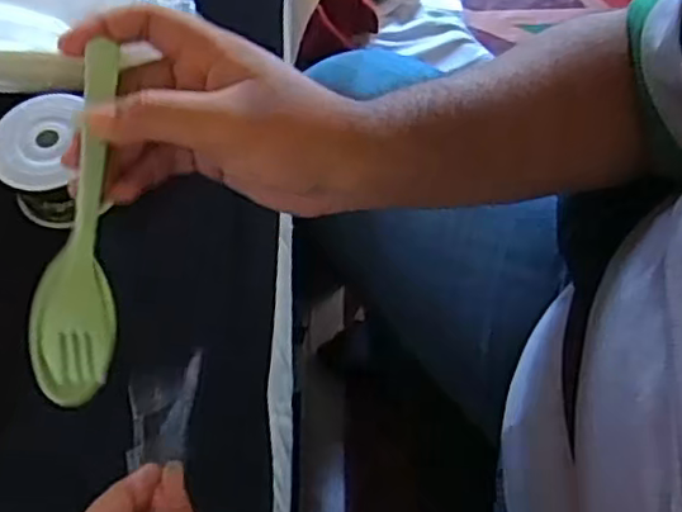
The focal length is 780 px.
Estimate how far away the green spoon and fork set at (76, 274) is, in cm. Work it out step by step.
Endpoints: (87, 45), (80, 406)
Real size ≈ 15.5 cm
Size in the image = sqrt((87 - 80)^2 + (406 - 45)^2) = 361 px
Distance from the camera = focal length * real size / size in the image = 780 * 15.5 / 361 = 33.5 cm
